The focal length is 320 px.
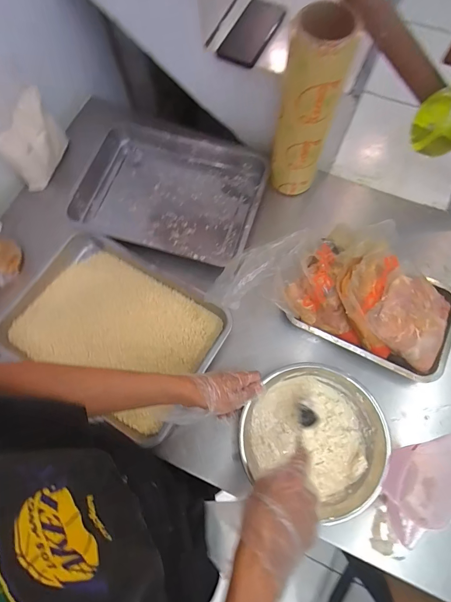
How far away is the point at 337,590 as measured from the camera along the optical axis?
3.346 feet

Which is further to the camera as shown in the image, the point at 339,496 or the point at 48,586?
the point at 339,496

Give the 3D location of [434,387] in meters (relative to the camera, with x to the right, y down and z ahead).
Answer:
(0.391, 0.162, 0.603)

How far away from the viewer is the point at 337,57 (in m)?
0.469

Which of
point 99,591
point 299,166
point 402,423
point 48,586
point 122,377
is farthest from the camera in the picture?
point 299,166

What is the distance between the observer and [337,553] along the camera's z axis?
1153 millimetres

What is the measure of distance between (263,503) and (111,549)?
0.155 meters

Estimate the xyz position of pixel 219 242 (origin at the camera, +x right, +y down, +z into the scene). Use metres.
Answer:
(-0.013, -0.123, 0.692)

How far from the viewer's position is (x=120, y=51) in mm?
850

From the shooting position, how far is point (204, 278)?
0.640 meters

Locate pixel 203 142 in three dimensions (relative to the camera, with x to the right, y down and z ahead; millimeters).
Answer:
(-51, -361, 752)

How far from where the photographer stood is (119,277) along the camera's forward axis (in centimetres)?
66.2

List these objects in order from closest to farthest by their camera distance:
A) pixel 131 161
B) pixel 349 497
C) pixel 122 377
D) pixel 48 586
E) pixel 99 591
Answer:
1. pixel 48 586
2. pixel 99 591
3. pixel 122 377
4. pixel 349 497
5. pixel 131 161

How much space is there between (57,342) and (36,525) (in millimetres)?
406

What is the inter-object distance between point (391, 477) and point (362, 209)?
549 mm

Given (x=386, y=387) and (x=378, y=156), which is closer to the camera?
(x=386, y=387)

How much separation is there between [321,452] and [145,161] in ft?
2.395

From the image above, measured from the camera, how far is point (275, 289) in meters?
0.593

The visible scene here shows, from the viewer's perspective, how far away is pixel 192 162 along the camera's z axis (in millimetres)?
769

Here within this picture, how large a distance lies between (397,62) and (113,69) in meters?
0.730

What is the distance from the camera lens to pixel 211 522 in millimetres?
361

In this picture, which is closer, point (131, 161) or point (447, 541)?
point (447, 541)

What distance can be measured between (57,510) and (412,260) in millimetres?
706
